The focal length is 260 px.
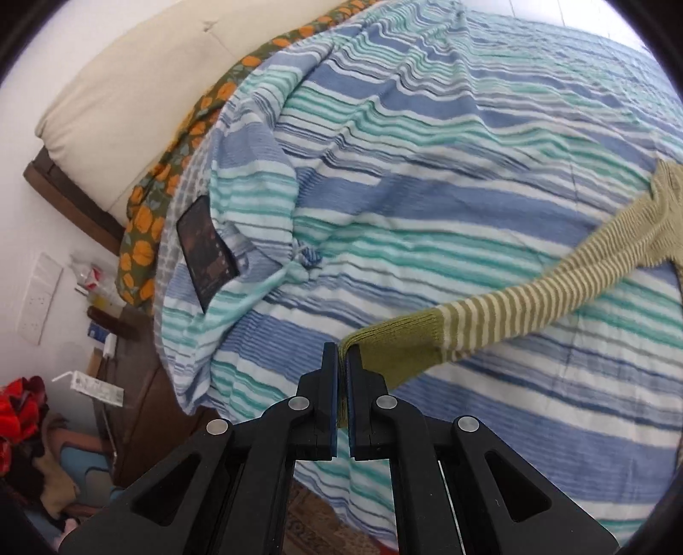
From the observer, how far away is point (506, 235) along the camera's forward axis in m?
0.204

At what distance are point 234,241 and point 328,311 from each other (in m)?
0.142

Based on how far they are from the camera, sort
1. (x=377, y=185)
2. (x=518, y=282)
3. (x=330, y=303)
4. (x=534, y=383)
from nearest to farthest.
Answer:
(x=534, y=383)
(x=518, y=282)
(x=330, y=303)
(x=377, y=185)

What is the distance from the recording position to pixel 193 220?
1.058 ft

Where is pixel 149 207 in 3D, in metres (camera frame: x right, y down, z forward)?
(-0.335, -0.133, 0.364)

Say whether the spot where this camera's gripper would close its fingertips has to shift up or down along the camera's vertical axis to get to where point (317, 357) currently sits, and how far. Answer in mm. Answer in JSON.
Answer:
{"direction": "down", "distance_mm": 30}

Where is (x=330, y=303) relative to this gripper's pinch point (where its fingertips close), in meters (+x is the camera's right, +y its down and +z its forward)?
(-0.007, -0.015, 0.114)

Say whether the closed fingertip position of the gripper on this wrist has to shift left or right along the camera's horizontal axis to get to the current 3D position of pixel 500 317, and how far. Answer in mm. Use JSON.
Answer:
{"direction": "right", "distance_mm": 95}

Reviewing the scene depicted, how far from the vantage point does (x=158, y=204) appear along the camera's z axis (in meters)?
0.363

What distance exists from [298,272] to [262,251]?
0.046 m

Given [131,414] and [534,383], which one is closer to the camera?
[534,383]

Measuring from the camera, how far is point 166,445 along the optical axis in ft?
0.987

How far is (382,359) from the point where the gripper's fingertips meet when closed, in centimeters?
2.4

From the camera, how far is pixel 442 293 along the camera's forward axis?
20.7cm

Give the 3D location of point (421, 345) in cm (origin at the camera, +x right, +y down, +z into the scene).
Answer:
(4.5, 3.4, 13.5)

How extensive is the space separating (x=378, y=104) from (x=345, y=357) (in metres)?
0.367

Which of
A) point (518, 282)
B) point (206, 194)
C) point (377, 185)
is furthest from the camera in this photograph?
point (206, 194)

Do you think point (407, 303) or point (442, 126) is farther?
point (442, 126)

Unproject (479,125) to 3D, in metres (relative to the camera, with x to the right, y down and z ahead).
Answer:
(0.186, -0.207, 0.265)

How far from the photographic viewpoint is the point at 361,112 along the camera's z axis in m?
0.312

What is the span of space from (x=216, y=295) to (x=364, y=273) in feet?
0.514

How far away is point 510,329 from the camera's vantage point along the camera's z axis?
0.437 feet

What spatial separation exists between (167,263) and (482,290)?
0.402m

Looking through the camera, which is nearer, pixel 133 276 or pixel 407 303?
pixel 407 303

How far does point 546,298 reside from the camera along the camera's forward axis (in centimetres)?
12.8

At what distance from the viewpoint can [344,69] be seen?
33.4 centimetres

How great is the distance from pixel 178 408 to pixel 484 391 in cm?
40.5
